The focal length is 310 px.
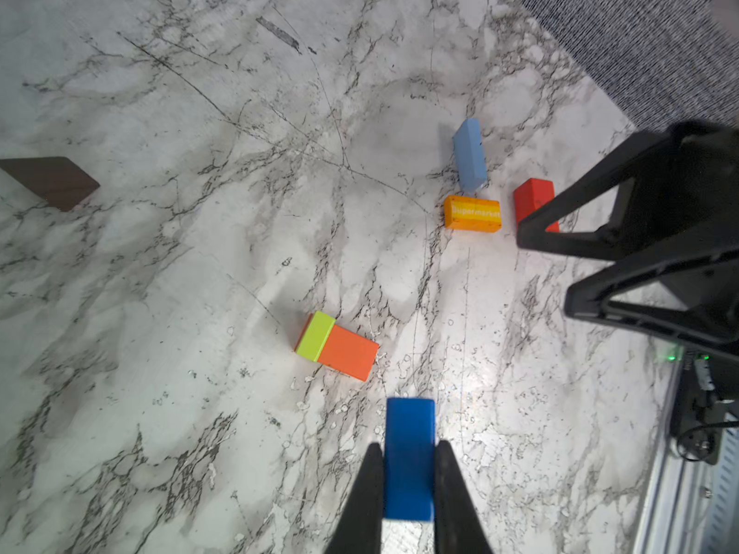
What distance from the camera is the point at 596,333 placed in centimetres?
32.1

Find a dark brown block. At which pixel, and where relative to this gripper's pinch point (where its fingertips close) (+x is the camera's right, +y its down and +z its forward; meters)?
(48, 182), offset (-0.212, -0.109, 0.131)

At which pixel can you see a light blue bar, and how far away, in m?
(469, 153), 0.298 m

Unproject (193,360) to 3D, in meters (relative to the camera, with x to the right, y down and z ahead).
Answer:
(-0.124, 0.056, 0.236)

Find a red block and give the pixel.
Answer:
[533,199]

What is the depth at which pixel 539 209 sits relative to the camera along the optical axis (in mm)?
151

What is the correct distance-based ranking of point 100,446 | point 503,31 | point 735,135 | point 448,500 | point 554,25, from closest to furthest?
point 448,500, point 735,135, point 100,446, point 503,31, point 554,25

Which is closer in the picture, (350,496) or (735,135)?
(350,496)

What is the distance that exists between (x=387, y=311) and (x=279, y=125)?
0.597ft

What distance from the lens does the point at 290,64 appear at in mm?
302

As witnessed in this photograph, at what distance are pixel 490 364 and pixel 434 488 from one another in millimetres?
235

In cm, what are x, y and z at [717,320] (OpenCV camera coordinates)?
(14.2, 1.6, 11.1)

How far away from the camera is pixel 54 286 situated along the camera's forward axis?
0.228m

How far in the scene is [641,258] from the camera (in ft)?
0.343

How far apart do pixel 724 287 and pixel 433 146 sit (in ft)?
0.850

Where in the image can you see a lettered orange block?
(472, 213)

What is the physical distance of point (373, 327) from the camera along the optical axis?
26.8cm

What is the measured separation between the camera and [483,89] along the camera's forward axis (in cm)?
35.2

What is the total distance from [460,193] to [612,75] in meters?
0.365

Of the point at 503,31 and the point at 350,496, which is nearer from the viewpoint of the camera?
the point at 350,496

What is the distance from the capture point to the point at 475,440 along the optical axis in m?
0.267
